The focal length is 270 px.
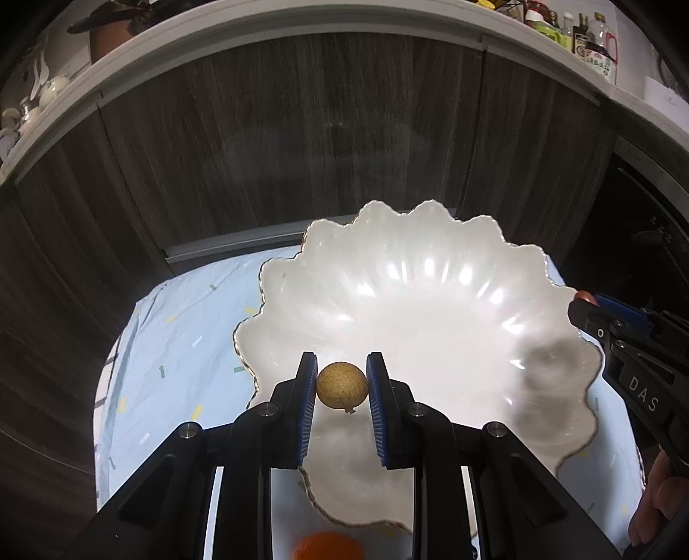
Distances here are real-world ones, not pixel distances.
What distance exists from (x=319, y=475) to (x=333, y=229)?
198 millimetres

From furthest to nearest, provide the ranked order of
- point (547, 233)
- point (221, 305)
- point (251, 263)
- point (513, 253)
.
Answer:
1. point (547, 233)
2. point (251, 263)
3. point (221, 305)
4. point (513, 253)

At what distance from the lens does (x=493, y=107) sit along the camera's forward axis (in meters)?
0.297

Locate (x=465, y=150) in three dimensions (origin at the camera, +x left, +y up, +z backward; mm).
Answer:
(-209, 240, -362)

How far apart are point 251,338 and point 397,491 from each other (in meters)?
0.140

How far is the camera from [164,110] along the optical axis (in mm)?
243

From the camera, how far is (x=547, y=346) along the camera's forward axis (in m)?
0.183

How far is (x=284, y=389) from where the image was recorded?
0.294 ft

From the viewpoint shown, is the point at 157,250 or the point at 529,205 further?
the point at 529,205

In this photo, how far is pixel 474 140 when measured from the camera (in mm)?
346

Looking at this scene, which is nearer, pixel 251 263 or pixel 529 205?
pixel 251 263

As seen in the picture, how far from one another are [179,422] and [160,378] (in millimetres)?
53

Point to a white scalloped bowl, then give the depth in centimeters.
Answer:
[421, 301], 25.4 centimeters

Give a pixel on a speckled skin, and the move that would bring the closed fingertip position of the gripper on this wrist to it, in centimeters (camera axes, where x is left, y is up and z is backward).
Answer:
(342, 385), offset (-0.1, -0.3, 2.6)

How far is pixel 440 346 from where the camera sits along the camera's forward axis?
8.76 inches

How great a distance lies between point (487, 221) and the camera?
236 mm

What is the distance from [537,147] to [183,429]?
605 millimetres

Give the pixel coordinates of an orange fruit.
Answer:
(328,546)

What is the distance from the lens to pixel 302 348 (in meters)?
0.210

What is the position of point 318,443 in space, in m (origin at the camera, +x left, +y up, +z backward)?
(0.015, -0.098, -0.153)
